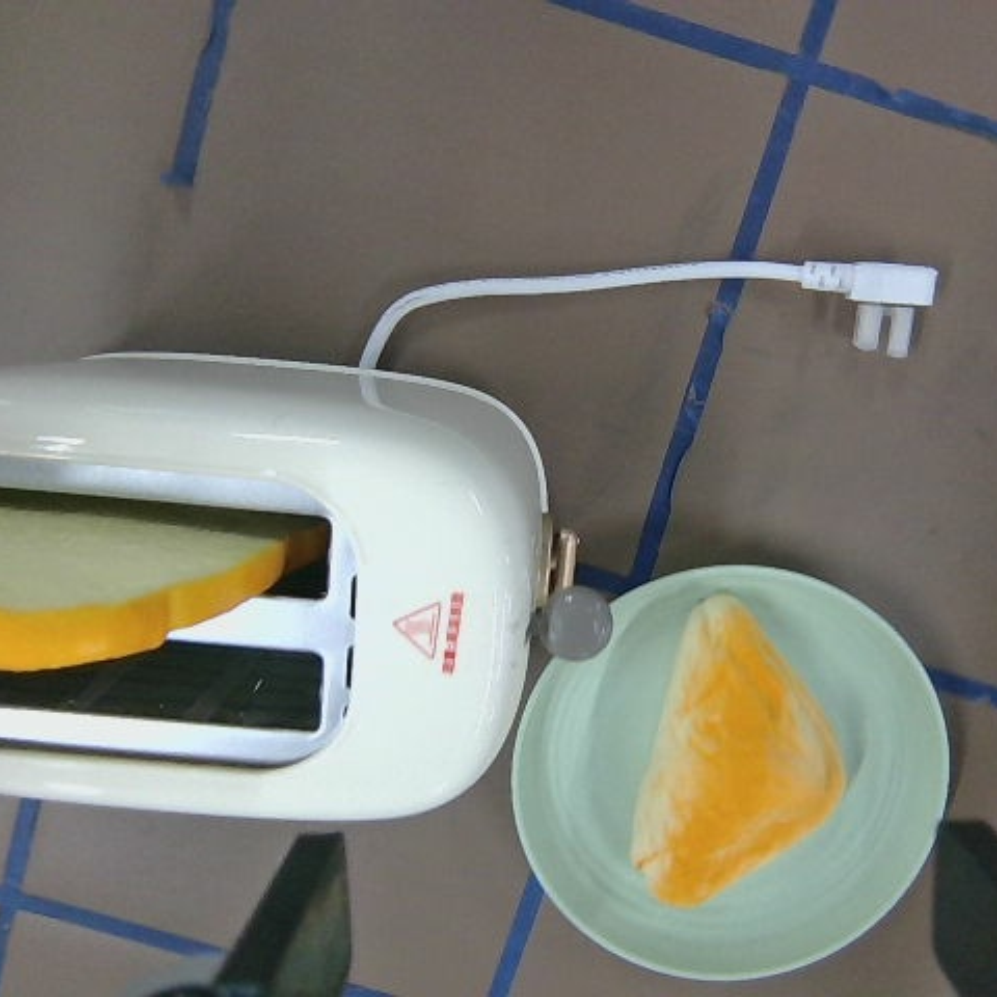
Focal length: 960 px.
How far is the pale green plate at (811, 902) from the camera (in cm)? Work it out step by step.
Real size ≈ 19.9 cm
Opposite edges: (578, 927), (884, 622)
Apparent size = √((884 − 578)² + (927 − 622)²) = 432 px
Distance = focal length × real size ÷ apparent size = 960 × 19.9 ÷ 432 = 44.2 cm
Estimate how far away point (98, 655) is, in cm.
22.4
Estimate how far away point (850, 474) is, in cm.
43.5
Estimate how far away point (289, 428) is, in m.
0.28
